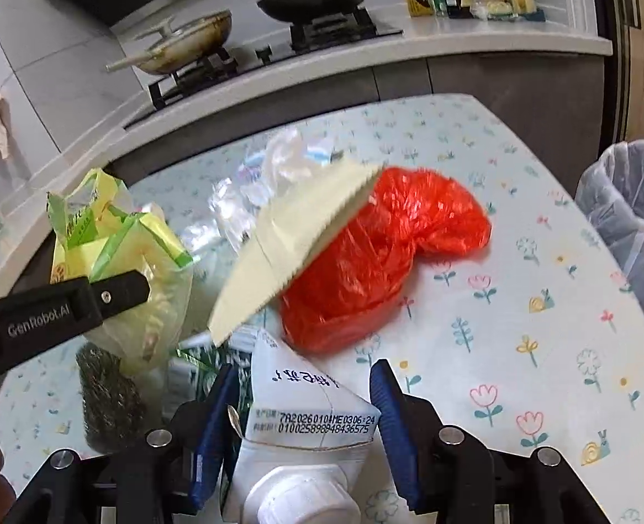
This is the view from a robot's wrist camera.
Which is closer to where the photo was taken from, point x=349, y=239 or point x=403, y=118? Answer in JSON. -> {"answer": "point x=349, y=239"}
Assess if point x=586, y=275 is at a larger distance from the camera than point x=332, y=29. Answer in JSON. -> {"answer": false}
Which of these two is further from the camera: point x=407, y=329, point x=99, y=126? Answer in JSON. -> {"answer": "point x=99, y=126"}
